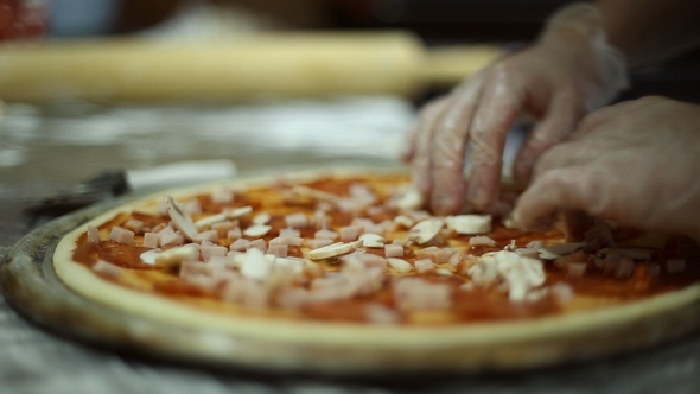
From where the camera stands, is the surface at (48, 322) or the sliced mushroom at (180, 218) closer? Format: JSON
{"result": "surface at (48, 322)"}

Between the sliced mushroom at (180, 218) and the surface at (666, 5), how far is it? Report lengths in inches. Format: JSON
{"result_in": 14.1}

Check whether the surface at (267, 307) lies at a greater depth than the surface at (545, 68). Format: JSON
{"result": false}

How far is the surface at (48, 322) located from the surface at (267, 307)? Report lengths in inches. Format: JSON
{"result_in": 4.1}

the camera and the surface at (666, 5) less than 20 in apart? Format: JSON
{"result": false}

